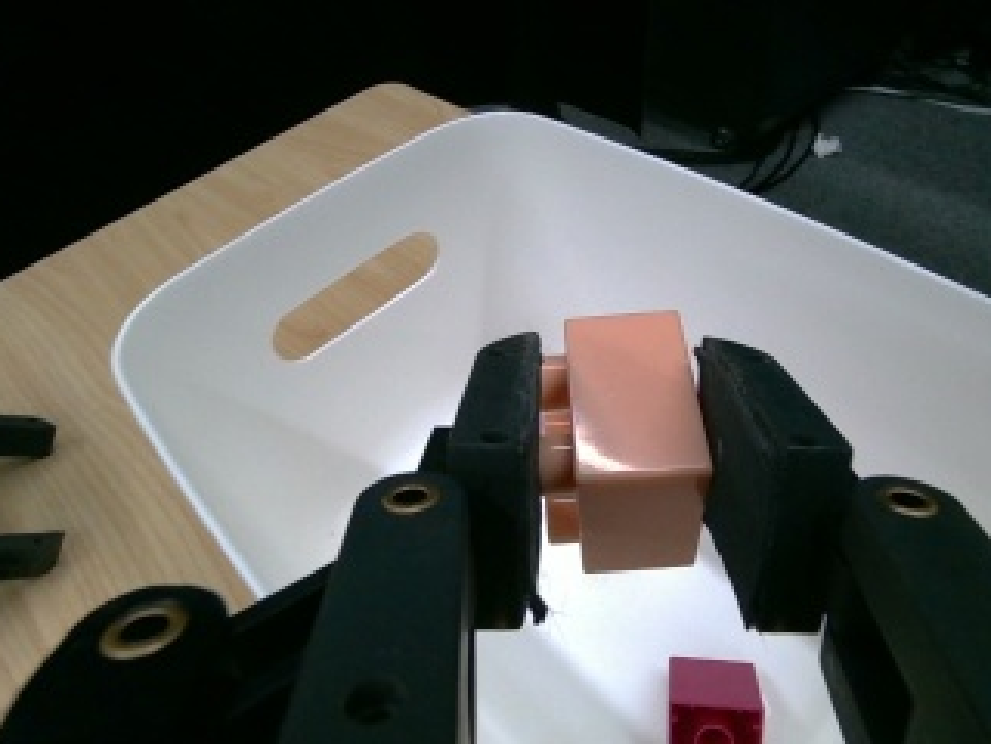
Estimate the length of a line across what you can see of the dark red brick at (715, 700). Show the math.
Physical size: about 3.1 cm
Endpoints: (670, 700), (763, 700)
Size in the image = 763 - 670 = 93 px
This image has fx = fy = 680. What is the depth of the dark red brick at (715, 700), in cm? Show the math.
Distance = focal length * physical size / size in the image = 680 * 3.1 / 93 = 22.7 cm
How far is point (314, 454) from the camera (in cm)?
29.8
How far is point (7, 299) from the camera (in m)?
0.476
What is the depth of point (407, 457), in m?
0.340
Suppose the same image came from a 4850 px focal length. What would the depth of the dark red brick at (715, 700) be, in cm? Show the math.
Distance = focal length * physical size / size in the image = 4850 * 3.1 / 93 = 161.7 cm
